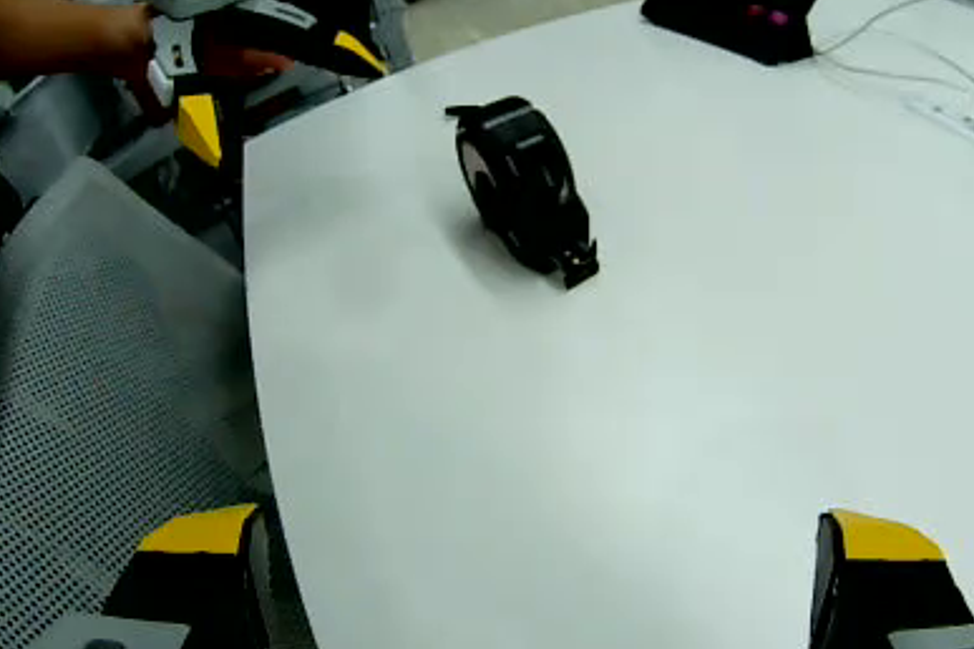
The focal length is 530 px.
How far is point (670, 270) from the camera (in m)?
0.28
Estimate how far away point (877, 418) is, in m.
0.19
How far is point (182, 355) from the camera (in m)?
0.28
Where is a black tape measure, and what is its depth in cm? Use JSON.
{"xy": [512, 152], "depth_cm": 28.0}
